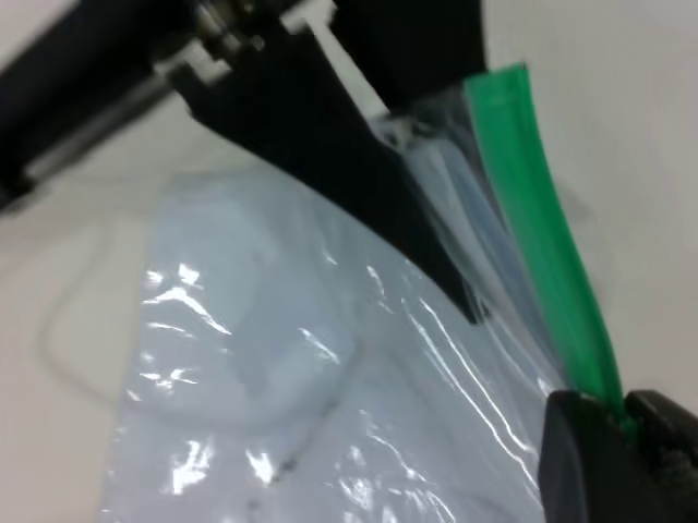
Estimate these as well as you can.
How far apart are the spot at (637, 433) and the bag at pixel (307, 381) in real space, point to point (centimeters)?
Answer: 15.9
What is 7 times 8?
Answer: Seven times eight is 56.
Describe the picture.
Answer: A close-up shows black grippers at a clear plastic bag with a green strip along its edge, above a pale surface.
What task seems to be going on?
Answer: Robot grippers seem to be handling a clear plastic bag, perhaps to open or close it.
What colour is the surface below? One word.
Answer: White
